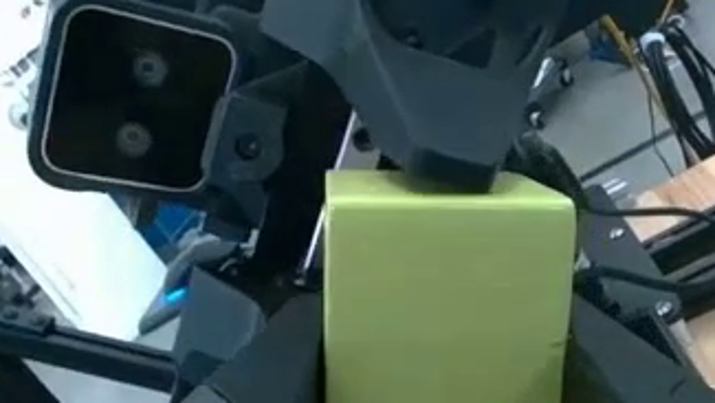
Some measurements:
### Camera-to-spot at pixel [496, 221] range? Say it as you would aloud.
Eighty-three millimetres

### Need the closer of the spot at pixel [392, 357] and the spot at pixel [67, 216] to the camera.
The spot at pixel [392, 357]

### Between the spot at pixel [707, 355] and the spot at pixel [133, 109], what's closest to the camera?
The spot at pixel [133, 109]

